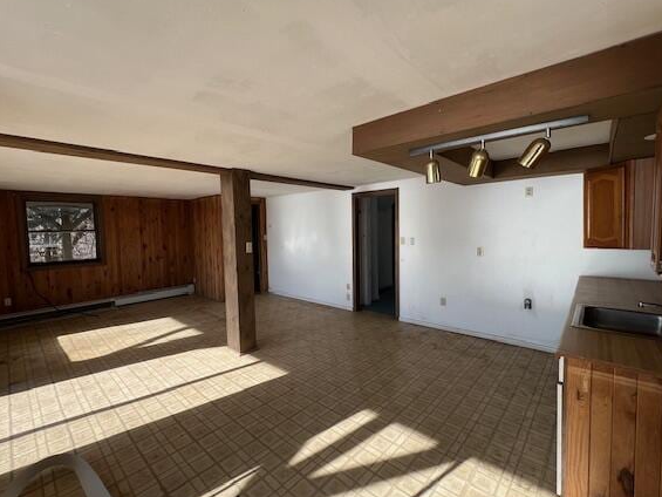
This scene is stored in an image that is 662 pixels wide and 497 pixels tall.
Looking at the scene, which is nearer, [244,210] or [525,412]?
[525,412]

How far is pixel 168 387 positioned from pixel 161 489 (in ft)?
4.04

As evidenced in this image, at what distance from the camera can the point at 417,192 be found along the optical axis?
4.49m

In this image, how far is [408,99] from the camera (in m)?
1.69

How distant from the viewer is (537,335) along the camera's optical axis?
12.0 feet

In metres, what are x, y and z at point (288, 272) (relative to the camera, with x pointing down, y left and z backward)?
(0.50, 0.91, -6.47)

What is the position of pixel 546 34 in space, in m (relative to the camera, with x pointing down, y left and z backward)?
(-0.78, -0.79, -1.17)

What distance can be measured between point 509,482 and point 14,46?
3073mm

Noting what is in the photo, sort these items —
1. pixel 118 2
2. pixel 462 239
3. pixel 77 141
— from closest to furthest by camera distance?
pixel 118 2 → pixel 77 141 → pixel 462 239

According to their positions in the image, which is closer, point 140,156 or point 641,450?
point 641,450

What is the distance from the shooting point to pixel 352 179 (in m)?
4.48

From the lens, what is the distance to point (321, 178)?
14.1ft

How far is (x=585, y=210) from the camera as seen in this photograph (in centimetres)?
286

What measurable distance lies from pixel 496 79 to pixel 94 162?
137 inches

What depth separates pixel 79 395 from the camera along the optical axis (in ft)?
8.74

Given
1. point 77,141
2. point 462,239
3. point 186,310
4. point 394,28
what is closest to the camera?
point 394,28

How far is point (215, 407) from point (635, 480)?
8.43ft

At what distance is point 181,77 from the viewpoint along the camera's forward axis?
4.44 ft

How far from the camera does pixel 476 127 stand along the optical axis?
1.62 meters

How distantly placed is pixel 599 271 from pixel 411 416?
2.56m

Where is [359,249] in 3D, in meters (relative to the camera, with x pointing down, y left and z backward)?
(0.01, -0.47, -5.40)

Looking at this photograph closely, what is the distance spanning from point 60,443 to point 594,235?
4.46 metres

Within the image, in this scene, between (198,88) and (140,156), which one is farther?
(140,156)
